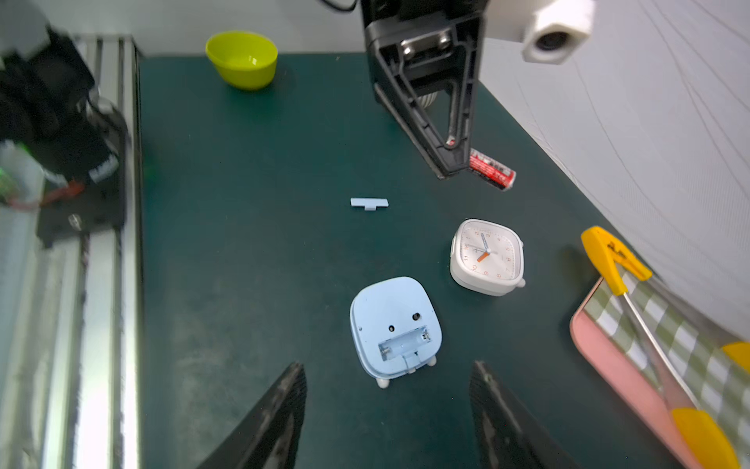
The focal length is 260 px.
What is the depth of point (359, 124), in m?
0.524
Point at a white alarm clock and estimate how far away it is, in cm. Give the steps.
Position in the image: (488, 246)
Opposite edges: (451, 249), (523, 267)
Size in pixels = √((523 - 451)² + (267 - 249)²) = 74 px
True size ≈ 10.0 cm
Distance = focal length · true size / size in pixels = 260 · 10.0 / 74 = 35.1 cm
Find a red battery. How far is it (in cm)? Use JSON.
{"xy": [496, 173], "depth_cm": 18.1}
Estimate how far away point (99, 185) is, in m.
0.316
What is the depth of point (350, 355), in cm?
29.9
